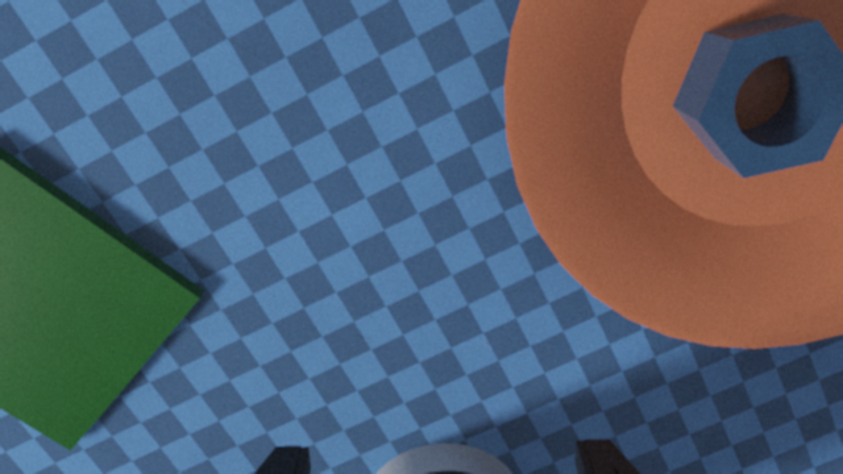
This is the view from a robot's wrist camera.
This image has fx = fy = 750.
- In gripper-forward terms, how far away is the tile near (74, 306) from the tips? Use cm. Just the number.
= 9.7
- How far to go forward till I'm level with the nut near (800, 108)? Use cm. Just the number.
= 9.9
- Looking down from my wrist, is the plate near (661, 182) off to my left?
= nope
